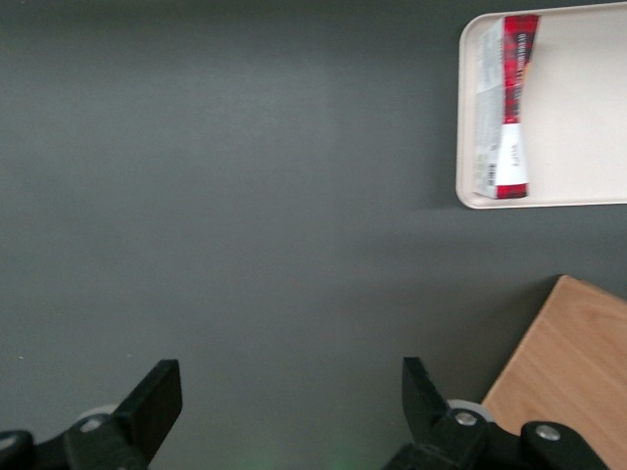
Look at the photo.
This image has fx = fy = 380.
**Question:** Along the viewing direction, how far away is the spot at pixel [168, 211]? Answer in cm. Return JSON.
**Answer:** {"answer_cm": 61.9}

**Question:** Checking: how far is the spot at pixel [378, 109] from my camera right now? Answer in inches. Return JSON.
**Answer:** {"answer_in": 21.9}

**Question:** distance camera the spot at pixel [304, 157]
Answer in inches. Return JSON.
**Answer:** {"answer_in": 22.9}

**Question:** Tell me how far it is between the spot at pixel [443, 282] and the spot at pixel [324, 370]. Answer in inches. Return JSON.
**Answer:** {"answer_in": 10.0}

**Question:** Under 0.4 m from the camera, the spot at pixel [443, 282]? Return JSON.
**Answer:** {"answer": false}

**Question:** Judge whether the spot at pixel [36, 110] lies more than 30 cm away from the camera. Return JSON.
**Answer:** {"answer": true}

